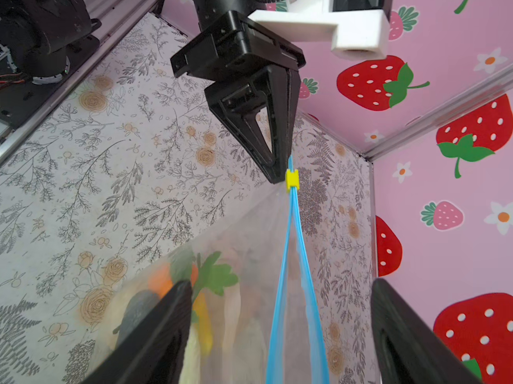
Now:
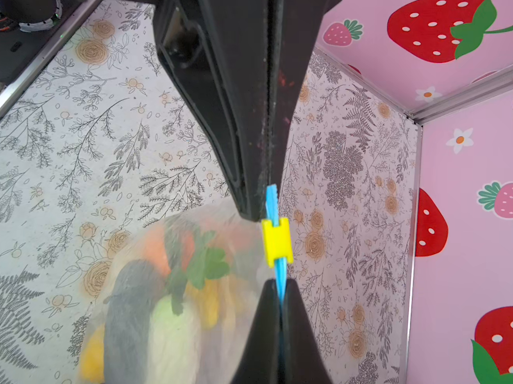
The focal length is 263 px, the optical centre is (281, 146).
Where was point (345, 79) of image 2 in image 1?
[306, 124]
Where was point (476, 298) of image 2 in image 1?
[430, 302]
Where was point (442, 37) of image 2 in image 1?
[378, 91]
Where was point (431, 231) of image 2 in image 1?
[389, 251]
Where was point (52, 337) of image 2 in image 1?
[47, 367]
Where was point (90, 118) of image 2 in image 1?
[90, 157]
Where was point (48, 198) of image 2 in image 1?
[49, 229]
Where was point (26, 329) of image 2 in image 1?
[21, 359]
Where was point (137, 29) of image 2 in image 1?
[132, 83]
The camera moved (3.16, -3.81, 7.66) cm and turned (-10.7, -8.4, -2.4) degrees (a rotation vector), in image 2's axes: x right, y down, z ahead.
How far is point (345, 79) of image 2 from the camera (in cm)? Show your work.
Match in image 1: (306, 124)
Lens distortion: small
With the camera's turn undone = (306, 124) rotated by (10.7, 8.4, 2.4) degrees = (349, 74)
Disparity in y = 74 − 79 = -5 px, too small to triangulate
Depth ≈ 61.7 cm
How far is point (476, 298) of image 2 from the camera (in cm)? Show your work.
Match in image 1: (430, 302)
Lens distortion: small, but non-square pixels can throw off triangulation
Depth ≈ 47.0 cm
